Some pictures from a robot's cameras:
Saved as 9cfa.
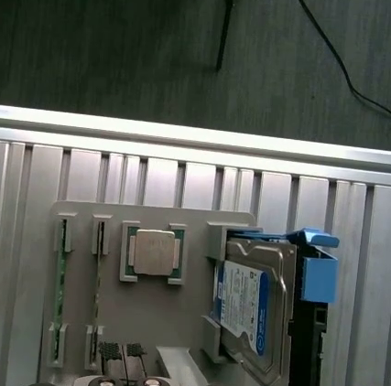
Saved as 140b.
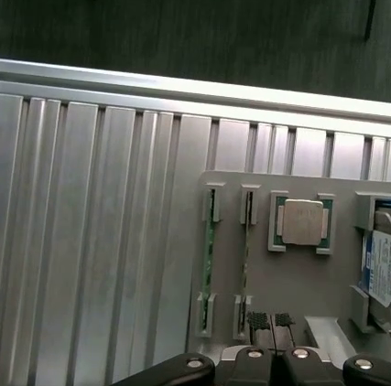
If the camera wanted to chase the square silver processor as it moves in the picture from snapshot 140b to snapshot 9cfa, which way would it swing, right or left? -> left
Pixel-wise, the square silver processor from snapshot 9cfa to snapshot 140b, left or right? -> right
